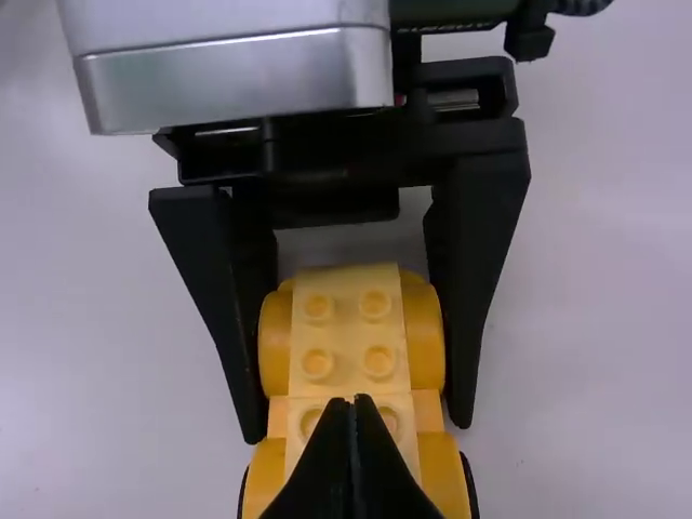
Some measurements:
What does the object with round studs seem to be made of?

Plastic

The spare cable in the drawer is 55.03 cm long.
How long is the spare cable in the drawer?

The spare cable is 55.03 cm long.

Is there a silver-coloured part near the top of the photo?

Yes, there is a silver-coloured part near the top left.

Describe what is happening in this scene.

A yellow toy with round studs on top, which looks like a small vehicle, sits on a pale, plain surface. Black gripper jaws reach down on either side of it from a black and silver mechanism at the top. Another dark, pointed gripper part comes in from the bottom edge.

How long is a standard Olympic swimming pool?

50 metres

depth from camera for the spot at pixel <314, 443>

About 71 millimeters.

